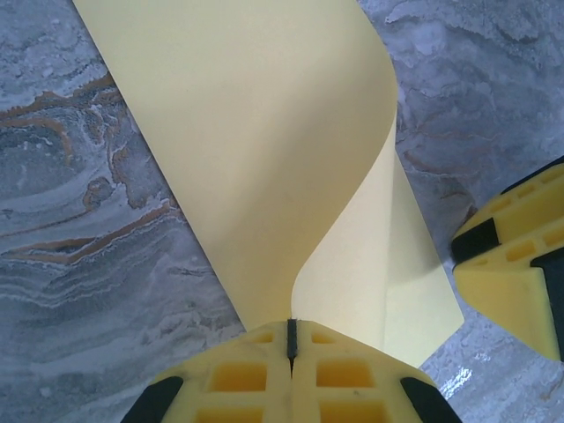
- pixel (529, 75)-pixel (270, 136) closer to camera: pixel (270, 136)
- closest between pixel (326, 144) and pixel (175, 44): pixel (175, 44)
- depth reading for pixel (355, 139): 5.7 inches
